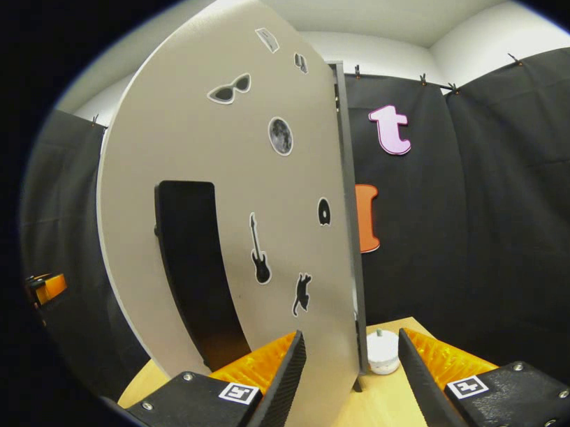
### I want to know how far pixel (380, 201) is from the camera. [centimeters] Number only.
79.4

### is pixel (487, 330) further away than 30 centimeters from cam
Yes

### the depth at pixel (485, 325) (centimeters)? Number only.
58.6

### Please compute the straight-line distance between pixel (377, 141) and pixel (443, 89). [centimeters] Number only.
62.5

